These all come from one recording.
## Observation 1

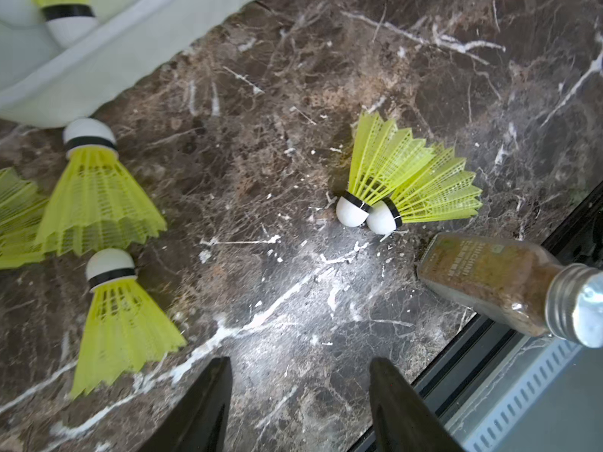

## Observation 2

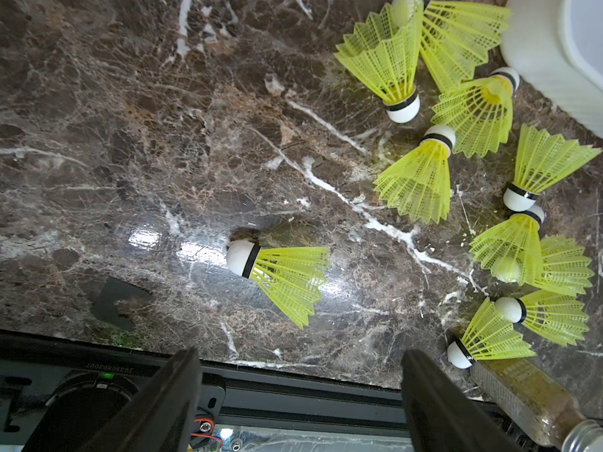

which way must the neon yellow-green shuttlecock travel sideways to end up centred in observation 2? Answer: left
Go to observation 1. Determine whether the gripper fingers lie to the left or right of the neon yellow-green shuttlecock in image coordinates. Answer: right
